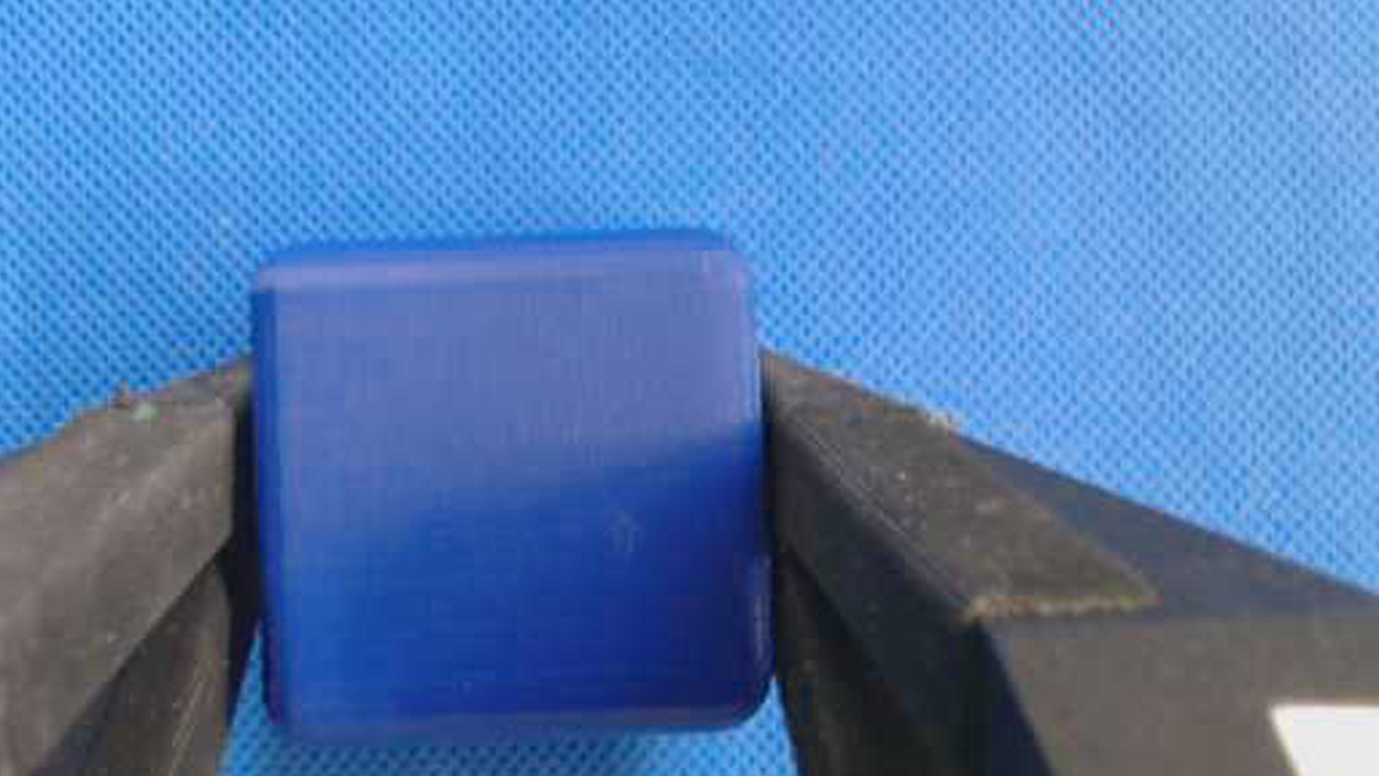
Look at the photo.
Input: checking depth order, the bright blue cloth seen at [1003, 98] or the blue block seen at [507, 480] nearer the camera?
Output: That's the blue block.
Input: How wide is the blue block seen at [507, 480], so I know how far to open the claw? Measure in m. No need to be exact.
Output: Approximately 0.04m.
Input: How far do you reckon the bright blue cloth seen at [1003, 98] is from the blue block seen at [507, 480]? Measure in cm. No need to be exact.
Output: It's about 8cm.
